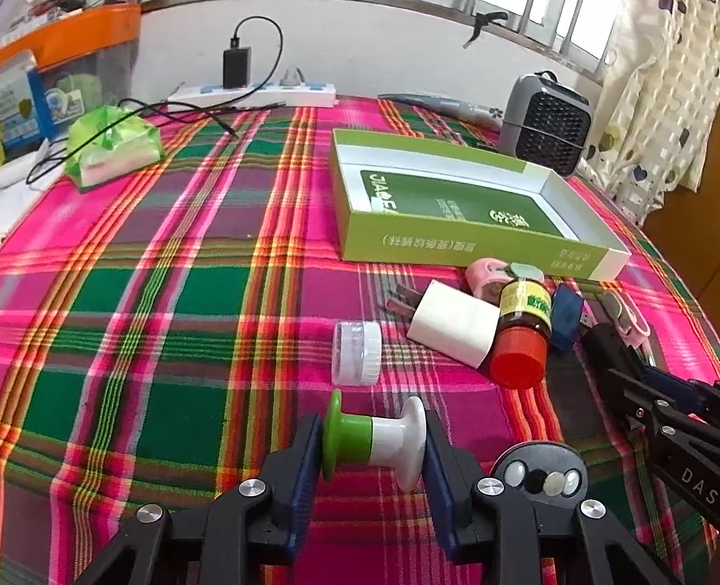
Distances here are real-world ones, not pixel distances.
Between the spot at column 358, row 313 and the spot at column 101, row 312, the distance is 145 mm.
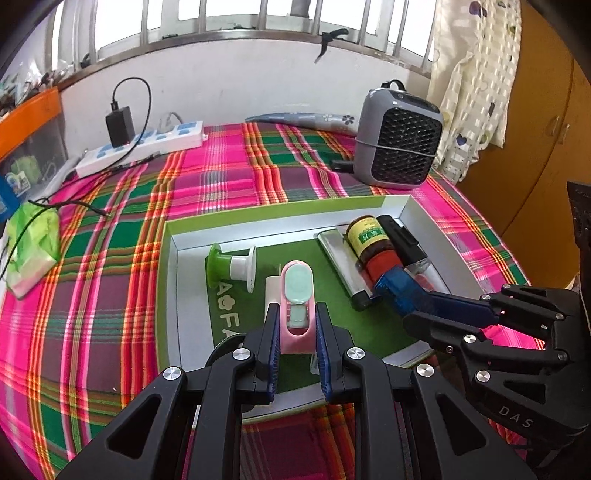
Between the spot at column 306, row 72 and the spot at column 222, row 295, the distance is 566 mm.
